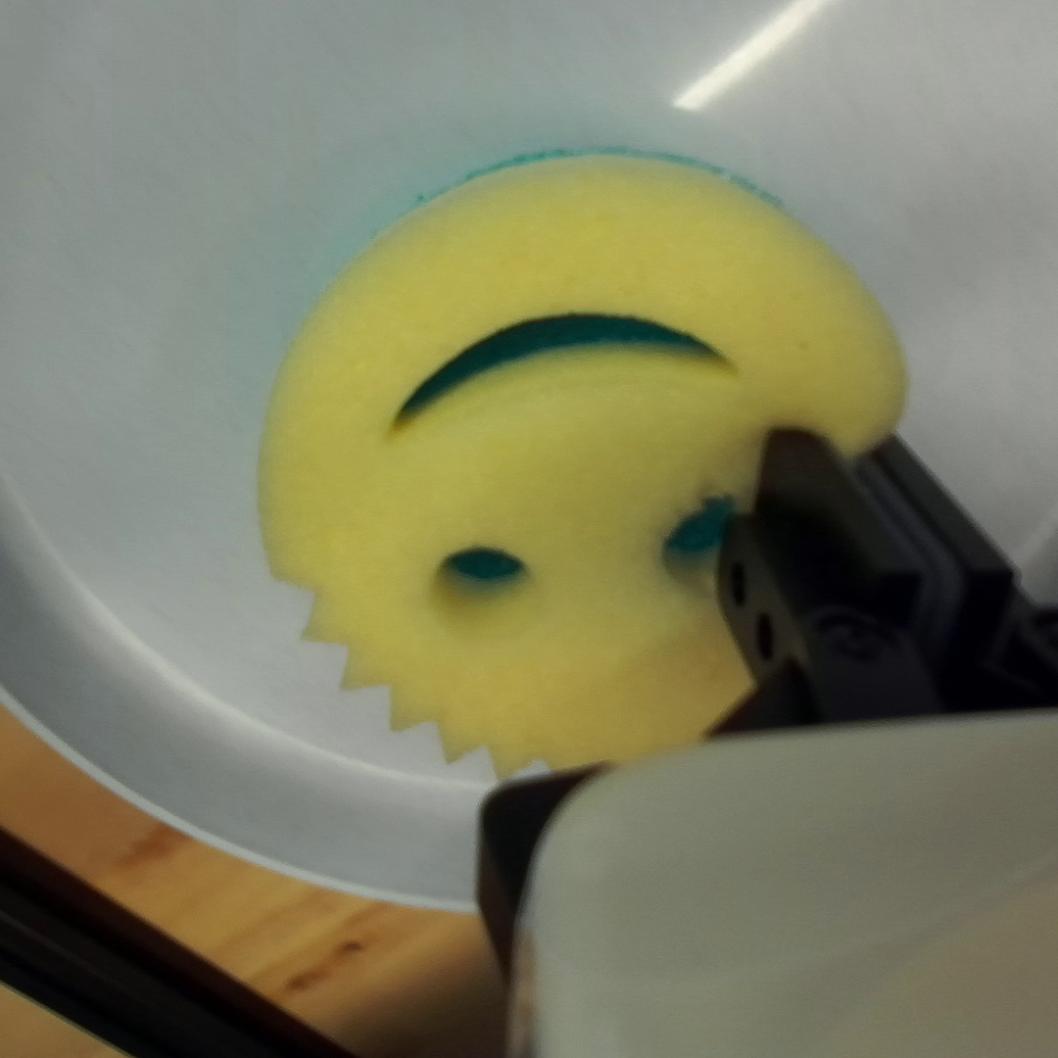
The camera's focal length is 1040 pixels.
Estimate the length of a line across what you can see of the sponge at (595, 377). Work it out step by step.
True span ≈ 10.0 cm
Edge pixels: (402, 727), (710, 172)
Span in pixels = √((710 - 402)² + (727 - 172)²) = 635 px
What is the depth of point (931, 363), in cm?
19.2
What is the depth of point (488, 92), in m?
0.17
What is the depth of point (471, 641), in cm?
16.8
